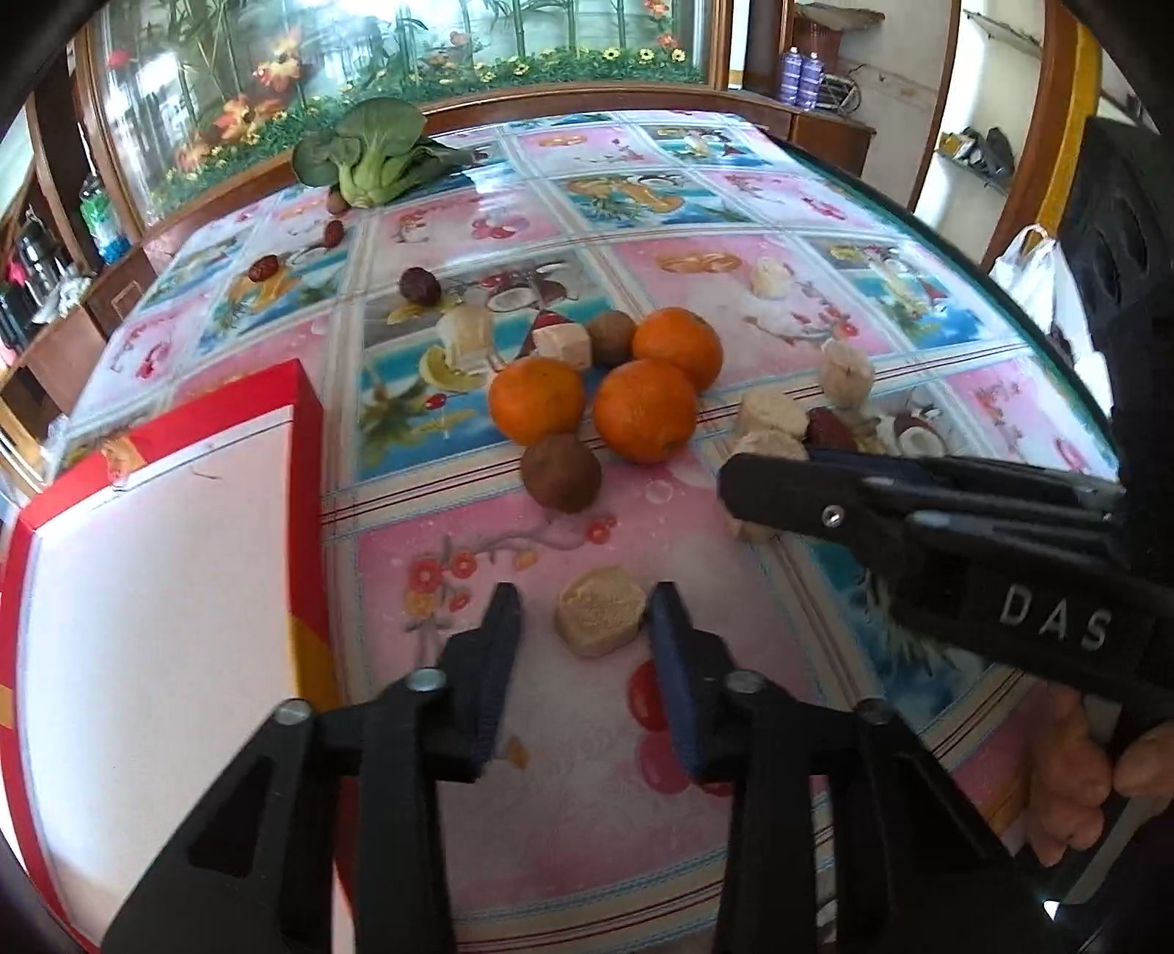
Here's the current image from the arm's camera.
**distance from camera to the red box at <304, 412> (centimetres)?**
14.7 centimetres

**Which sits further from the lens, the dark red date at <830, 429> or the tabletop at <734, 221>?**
the tabletop

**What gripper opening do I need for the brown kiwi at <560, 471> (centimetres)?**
2.3 centimetres

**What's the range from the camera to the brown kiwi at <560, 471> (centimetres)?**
13.2 centimetres

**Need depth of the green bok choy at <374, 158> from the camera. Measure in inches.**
10.9 inches

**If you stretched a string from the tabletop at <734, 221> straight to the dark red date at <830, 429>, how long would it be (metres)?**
0.211 metres

